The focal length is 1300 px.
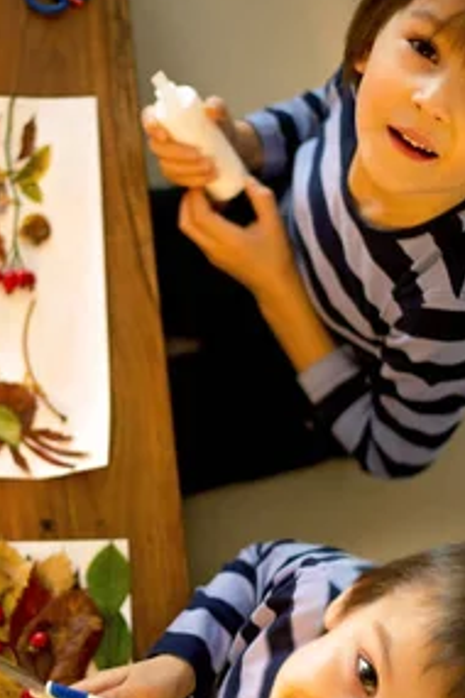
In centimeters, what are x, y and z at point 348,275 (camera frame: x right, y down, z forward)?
(11, -7, 121)

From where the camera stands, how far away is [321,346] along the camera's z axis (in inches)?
49.5

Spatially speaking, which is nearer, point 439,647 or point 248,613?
point 439,647

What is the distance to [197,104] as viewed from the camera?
3.73ft

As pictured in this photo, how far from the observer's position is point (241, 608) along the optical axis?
3.51ft

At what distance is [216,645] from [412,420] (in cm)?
32

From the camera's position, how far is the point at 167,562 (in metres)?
0.99

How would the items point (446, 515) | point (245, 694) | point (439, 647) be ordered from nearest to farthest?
point (439, 647) → point (245, 694) → point (446, 515)

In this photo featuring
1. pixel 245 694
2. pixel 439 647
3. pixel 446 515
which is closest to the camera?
pixel 439 647

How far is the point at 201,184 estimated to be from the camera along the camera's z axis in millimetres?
1205

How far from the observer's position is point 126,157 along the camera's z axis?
3.55 feet

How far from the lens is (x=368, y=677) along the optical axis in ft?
2.93

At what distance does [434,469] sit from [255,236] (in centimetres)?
35

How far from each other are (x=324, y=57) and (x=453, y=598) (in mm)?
818

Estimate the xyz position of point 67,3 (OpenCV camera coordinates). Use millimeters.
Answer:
(-141, -293, 1112)

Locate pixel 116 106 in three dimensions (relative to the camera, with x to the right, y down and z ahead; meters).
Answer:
(-0.10, -0.20, 1.09)

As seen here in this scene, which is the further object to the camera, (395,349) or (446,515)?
(446,515)

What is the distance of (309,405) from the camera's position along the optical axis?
52.3 inches

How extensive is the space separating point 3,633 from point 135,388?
0.22 meters

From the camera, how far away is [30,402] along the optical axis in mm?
1006

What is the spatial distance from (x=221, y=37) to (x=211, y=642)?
776 millimetres

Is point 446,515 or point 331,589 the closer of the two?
point 331,589

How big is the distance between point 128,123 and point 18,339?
21 centimetres
